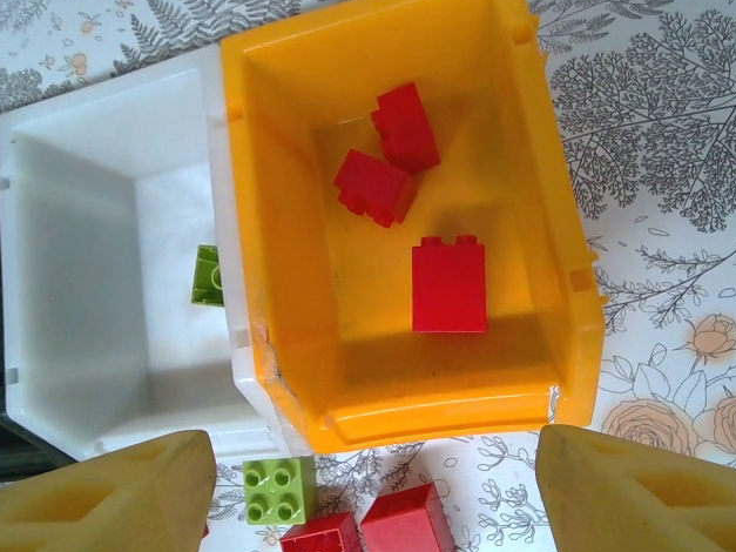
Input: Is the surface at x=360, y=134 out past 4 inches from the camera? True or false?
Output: true
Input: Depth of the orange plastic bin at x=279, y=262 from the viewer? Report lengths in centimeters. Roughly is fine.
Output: around 19 centimeters
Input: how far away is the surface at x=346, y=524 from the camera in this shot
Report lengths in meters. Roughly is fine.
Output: around 0.22 meters
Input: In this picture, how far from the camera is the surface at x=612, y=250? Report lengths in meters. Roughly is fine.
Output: around 0.22 meters
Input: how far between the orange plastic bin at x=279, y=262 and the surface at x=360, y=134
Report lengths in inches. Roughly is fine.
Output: around 4 inches
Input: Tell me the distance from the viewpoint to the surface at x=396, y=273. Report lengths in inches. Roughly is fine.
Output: around 9 inches
